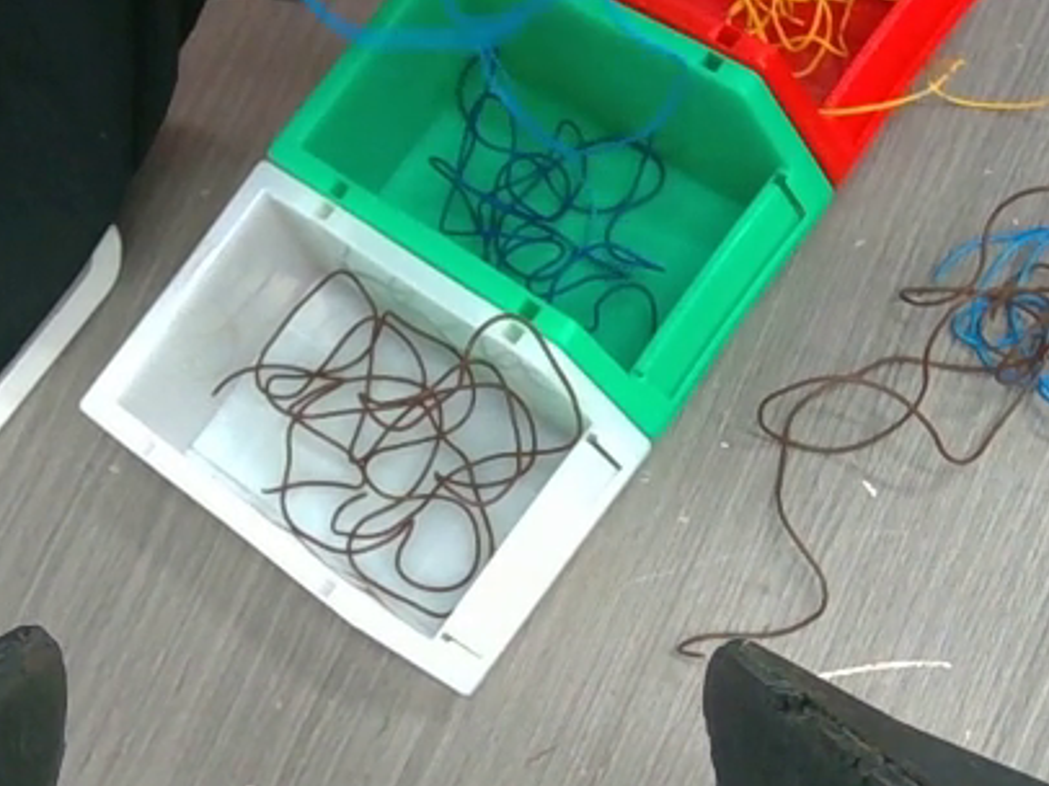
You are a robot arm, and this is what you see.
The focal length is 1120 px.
Measure the width of the green box seen at 592,58 from the image. Measure in mm. Tell me briefly.
I'd estimate 119 millimetres.

How far away from the viewer does the green box seen at 592,58 sit? Measure in mm. Tell me briefly.
Maybe 435 millimetres.

